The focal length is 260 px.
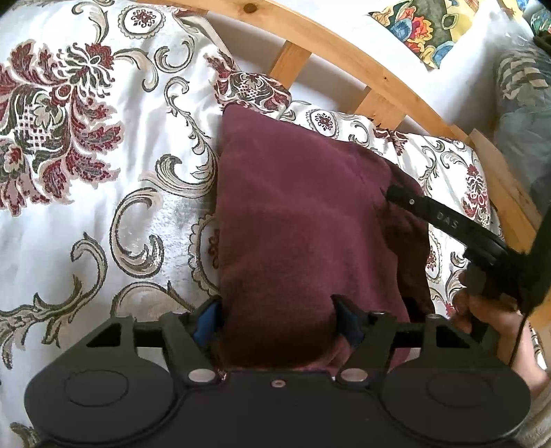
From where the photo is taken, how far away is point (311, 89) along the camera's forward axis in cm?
45.2

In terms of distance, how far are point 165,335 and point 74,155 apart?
0.174 m

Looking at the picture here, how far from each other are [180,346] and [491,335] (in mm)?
243

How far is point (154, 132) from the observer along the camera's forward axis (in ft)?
0.746

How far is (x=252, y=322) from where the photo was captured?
0.415 feet

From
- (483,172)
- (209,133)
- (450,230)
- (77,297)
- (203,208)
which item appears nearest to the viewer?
(77,297)

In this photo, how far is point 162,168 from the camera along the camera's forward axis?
214mm

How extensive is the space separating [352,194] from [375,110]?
0.372 meters

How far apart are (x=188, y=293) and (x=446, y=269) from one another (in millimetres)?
397

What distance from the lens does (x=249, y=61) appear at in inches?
15.31

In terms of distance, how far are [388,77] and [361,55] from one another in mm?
77

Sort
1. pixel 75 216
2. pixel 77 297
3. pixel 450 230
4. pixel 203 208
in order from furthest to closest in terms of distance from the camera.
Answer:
pixel 203 208 → pixel 450 230 → pixel 75 216 → pixel 77 297

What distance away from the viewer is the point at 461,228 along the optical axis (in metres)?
0.160

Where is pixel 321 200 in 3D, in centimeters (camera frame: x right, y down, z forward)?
(3.5, -1.8, 19.7)

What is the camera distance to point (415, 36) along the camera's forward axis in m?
0.410

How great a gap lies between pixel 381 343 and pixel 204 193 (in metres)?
0.191

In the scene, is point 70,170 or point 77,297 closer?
point 77,297

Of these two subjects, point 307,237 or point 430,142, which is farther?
point 430,142

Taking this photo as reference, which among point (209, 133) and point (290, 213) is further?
point (209, 133)

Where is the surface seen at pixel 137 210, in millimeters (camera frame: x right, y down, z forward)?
(-106, -12, 182)

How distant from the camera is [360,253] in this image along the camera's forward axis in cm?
18.2

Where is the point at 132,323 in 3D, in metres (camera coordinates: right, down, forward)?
(-0.055, 0.037, 0.083)

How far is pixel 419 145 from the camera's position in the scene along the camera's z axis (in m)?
0.461
